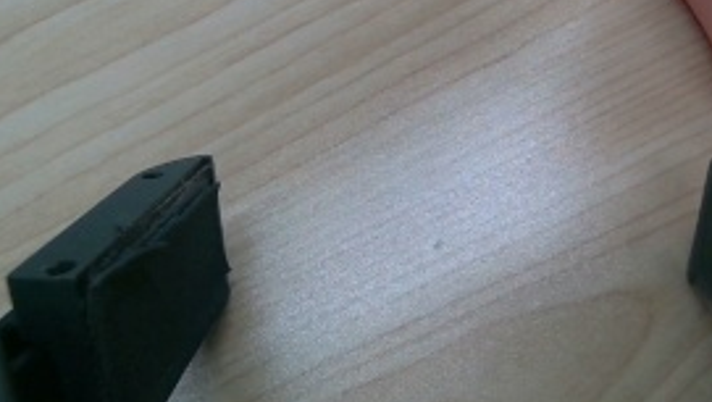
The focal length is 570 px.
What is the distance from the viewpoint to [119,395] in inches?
2.65

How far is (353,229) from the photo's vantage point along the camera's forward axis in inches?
4.15

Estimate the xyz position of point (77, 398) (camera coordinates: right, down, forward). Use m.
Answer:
(-0.030, 0.022, 0.066)

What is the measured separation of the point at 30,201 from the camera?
113 millimetres

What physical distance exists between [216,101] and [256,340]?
49mm

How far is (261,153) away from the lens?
11.3cm

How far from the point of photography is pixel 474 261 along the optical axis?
0.101 m

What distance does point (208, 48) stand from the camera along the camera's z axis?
0.409 feet

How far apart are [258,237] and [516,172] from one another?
0.050 meters

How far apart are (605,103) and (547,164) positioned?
1.9cm

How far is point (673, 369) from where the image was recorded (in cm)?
9.0

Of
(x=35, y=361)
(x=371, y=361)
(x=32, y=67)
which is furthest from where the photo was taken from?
(x=32, y=67)

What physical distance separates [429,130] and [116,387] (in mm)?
71

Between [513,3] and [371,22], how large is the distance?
1.26 inches

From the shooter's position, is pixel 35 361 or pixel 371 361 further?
pixel 371 361

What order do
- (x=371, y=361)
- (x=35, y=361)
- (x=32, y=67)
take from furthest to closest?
(x=32, y=67), (x=371, y=361), (x=35, y=361)

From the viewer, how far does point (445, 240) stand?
10.3 cm

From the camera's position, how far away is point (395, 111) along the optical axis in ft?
0.376

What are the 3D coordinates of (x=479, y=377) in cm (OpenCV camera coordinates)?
(2.1, 2.9, 9.3)

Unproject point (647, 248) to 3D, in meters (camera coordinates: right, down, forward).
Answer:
(0.053, 0.009, 0.099)

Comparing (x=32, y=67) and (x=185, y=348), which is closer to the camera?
(x=185, y=348)

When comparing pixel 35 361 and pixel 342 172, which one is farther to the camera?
pixel 342 172

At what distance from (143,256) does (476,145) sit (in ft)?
0.213
